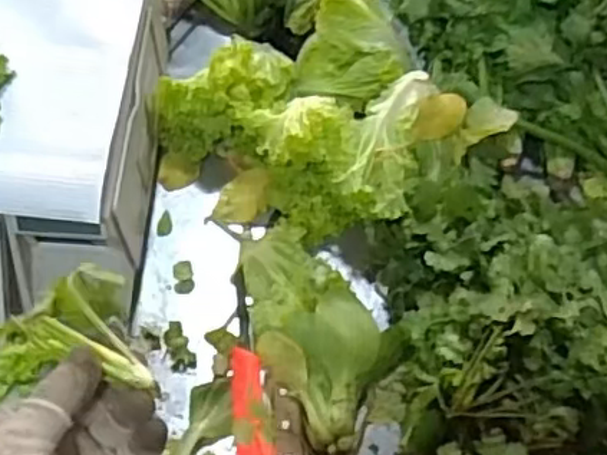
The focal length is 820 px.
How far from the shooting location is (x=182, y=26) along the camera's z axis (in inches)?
38.12

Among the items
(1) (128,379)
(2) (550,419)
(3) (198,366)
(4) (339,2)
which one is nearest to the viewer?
(1) (128,379)

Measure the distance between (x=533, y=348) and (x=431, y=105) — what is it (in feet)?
0.91

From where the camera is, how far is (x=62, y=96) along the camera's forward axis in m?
0.72

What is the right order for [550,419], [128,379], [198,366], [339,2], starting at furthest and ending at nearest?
[339,2] → [198,366] → [550,419] → [128,379]

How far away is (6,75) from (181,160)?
238 millimetres

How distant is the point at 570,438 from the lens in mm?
713

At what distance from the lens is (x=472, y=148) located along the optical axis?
2.915 feet

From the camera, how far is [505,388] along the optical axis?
707mm

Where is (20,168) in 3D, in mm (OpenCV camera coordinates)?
(-239, -50, 682)

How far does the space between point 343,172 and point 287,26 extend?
0.649ft

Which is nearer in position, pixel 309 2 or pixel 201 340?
pixel 201 340

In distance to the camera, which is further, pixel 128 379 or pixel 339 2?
pixel 339 2

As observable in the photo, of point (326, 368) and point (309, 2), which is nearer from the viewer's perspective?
point (326, 368)

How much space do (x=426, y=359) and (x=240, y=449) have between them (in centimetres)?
19.0

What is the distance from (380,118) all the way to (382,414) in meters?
0.30

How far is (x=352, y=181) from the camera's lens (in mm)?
801

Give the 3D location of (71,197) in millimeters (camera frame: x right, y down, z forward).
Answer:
(-194, -25, 674)

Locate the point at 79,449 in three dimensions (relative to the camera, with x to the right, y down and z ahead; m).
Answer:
(-0.119, 0.119, 0.425)

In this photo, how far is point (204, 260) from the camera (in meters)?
0.84

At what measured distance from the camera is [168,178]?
0.89 meters

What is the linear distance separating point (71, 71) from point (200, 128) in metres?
0.17

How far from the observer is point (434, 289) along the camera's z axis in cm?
78.1
